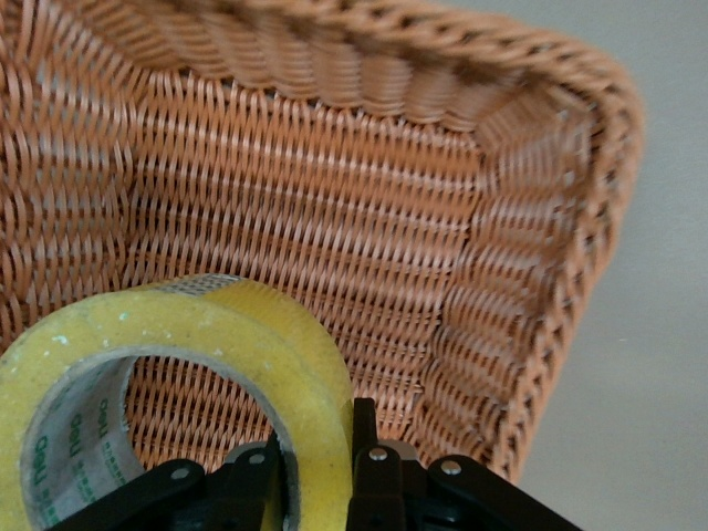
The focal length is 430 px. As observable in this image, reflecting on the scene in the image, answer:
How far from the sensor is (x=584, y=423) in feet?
0.806

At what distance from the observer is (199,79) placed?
0.206m

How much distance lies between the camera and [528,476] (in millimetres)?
253

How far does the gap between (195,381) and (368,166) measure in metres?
0.152

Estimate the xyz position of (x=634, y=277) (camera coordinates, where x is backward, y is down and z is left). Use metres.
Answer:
(-0.227, 0.005, -0.149)

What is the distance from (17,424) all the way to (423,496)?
0.354 ft

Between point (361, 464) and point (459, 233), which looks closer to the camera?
point (361, 464)

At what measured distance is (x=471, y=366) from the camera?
0.204m

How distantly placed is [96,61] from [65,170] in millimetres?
50

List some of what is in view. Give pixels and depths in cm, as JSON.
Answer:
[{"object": "tape", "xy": [178, 382], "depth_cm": 23.8}]

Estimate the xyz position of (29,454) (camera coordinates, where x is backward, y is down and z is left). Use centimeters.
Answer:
(-11.6, 5.1, 9.0)

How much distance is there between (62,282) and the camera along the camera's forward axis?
0.651 ft

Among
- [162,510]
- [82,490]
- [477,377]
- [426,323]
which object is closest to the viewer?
[162,510]

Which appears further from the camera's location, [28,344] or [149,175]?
[149,175]

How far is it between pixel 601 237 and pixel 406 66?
10.1 cm

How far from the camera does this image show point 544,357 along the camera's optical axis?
6.87 inches

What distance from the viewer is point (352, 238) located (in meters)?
0.222

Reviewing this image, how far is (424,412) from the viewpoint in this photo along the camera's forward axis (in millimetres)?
234
